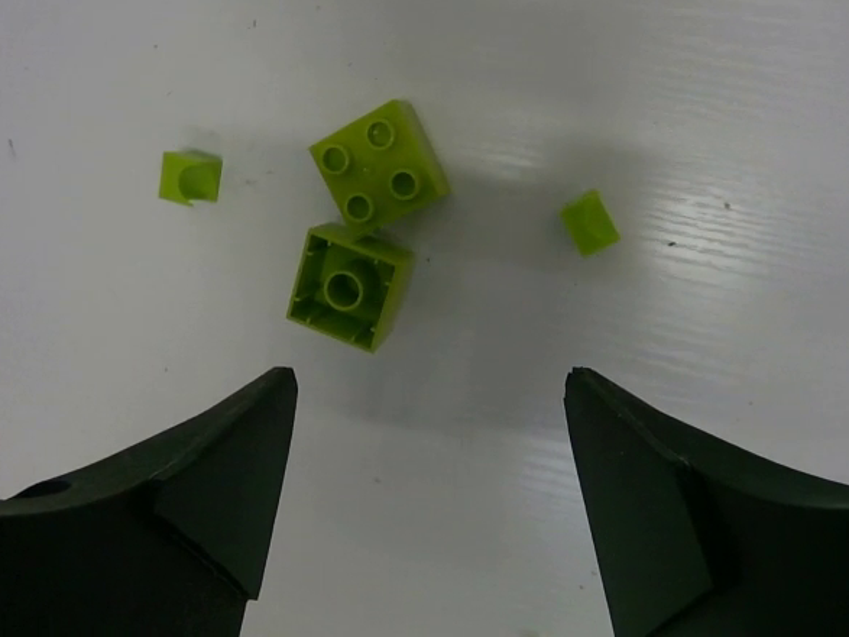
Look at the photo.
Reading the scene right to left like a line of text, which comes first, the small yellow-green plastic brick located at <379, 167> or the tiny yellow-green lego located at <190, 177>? the small yellow-green plastic brick
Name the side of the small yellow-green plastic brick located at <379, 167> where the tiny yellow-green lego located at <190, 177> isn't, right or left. right
